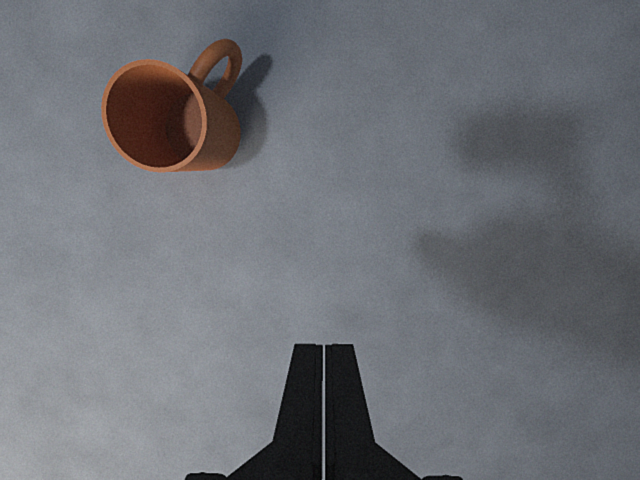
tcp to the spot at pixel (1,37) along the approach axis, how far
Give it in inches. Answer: Approx. 8.6 in.
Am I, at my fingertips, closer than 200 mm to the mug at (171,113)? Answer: No.
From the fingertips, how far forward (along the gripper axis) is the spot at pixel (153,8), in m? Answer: 0.220 m in the pointing direction.
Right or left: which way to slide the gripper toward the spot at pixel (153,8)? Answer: Left.
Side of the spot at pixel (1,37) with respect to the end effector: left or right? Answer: I'm going with left.
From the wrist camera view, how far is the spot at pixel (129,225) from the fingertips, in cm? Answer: The gap is 27.0 cm.
